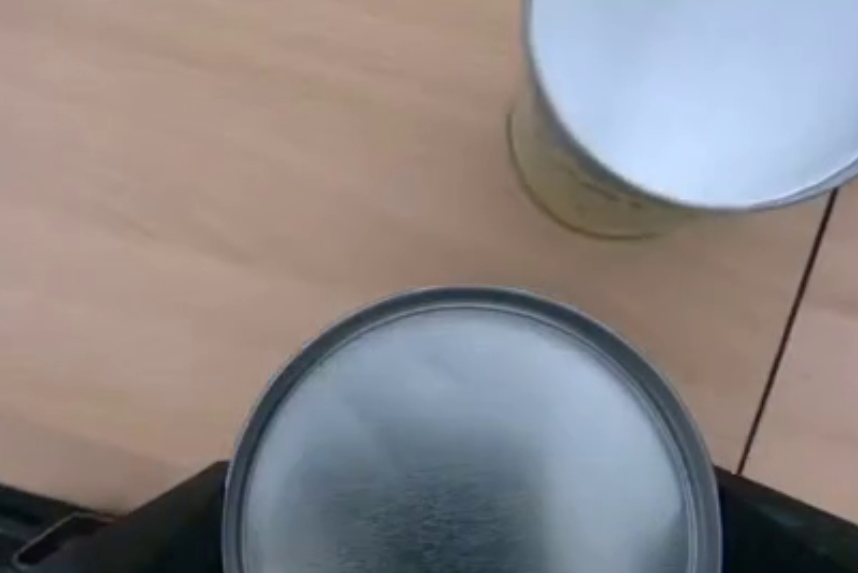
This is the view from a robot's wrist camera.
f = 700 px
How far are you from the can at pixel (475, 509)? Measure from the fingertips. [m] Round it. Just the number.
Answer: 0.01
